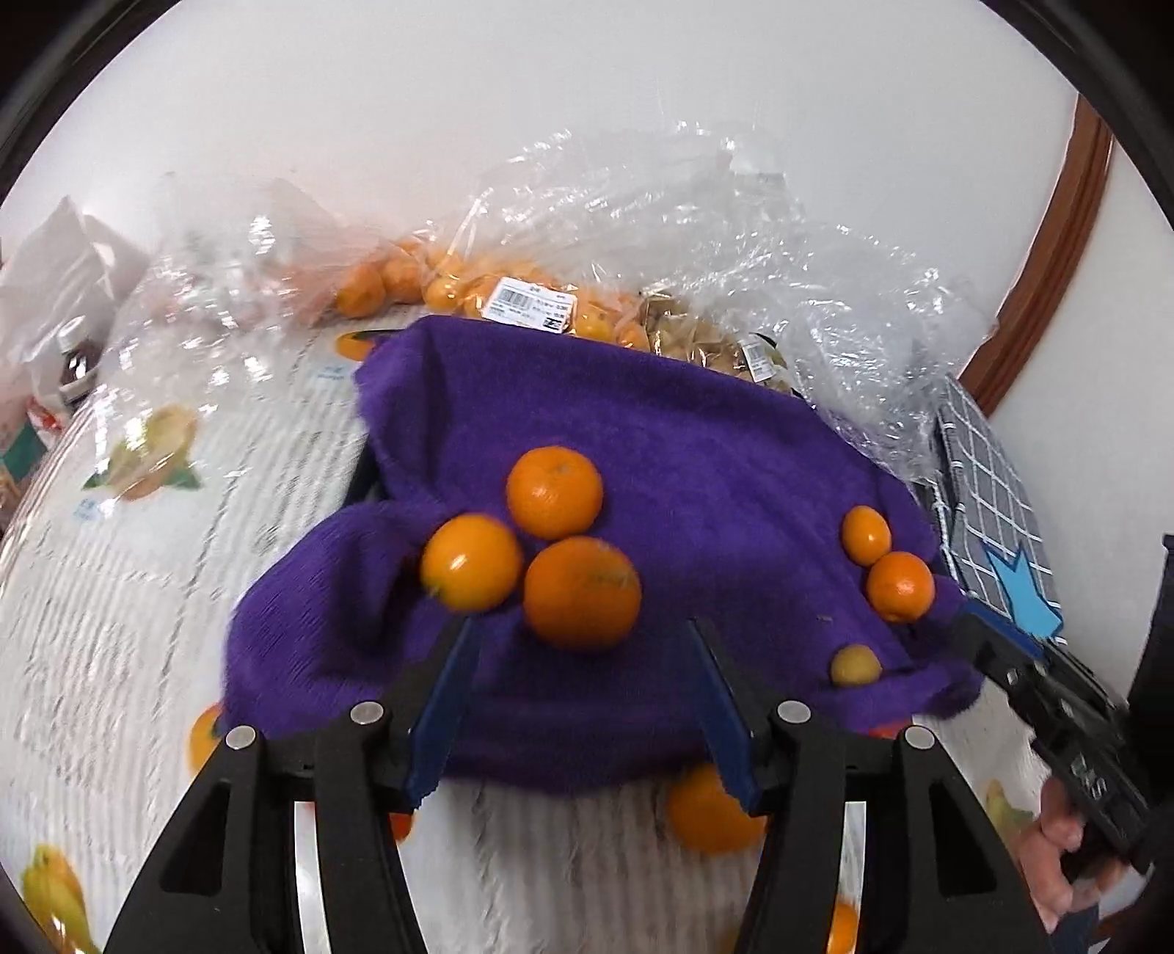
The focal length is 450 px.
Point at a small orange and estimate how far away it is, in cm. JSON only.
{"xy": [470, 564], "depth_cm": 14.6}
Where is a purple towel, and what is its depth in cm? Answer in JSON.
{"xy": [731, 488], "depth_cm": 25.1}
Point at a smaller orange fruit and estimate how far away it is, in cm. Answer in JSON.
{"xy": [866, 534], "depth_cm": 22.9}
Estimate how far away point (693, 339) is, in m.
0.310
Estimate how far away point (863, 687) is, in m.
0.147
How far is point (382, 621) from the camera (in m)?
0.139
